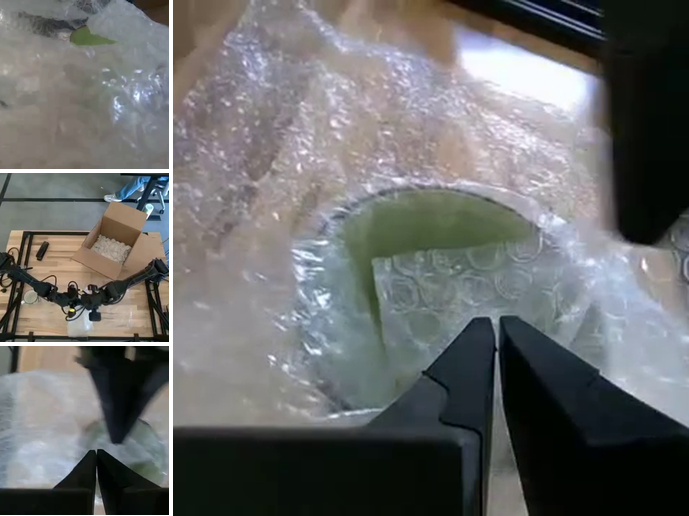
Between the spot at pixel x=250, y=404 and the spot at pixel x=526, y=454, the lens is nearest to the spot at pixel x=526, y=454.
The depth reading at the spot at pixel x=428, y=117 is 33 centimetres.
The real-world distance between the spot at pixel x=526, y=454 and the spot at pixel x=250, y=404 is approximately 15 centimetres.
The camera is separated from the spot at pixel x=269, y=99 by 30 centimetres.
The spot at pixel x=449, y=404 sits 7 centimetres from the camera.
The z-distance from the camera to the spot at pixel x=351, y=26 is 37 centimetres.
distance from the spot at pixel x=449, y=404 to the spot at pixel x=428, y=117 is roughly 29 centimetres
